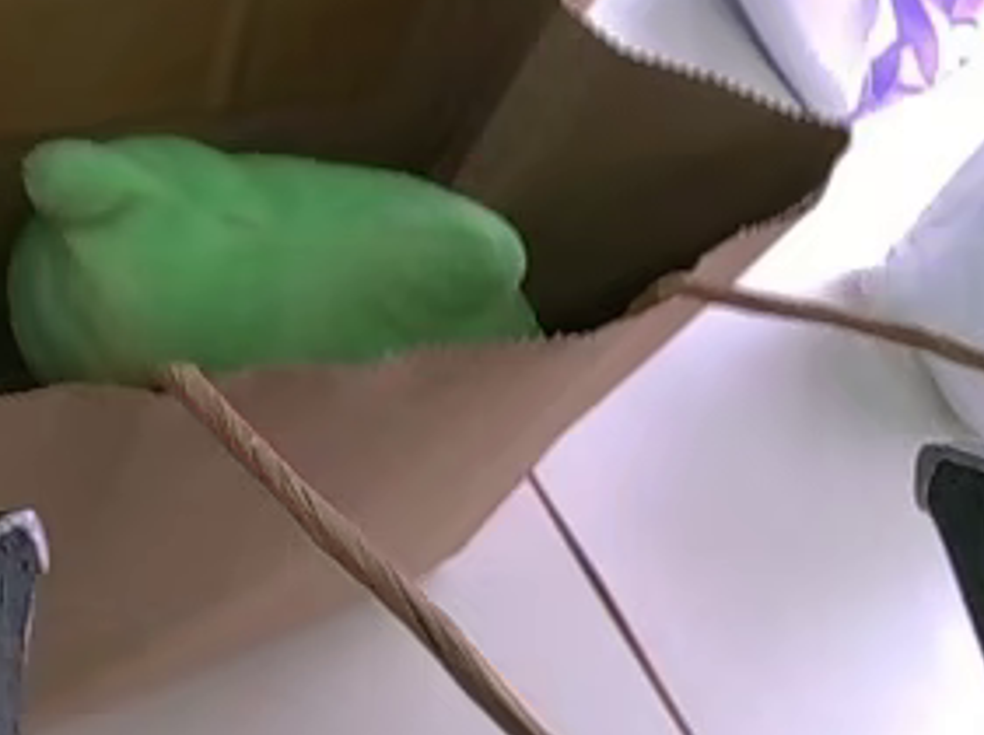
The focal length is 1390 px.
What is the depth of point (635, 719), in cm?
34.0
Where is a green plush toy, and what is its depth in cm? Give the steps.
Pixel: (173, 250)
Edges: (13, 266), (520, 242)
Apparent size = sqrt((520 - 13)**2 + (266 - 242)**2) = 508 px
Real size ~ 8.6 cm
Distance from the camera = focal length * real size / apparent size = 1390 * 8.6 / 508 = 23.5 cm
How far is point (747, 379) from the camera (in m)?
0.433
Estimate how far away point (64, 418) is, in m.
0.144
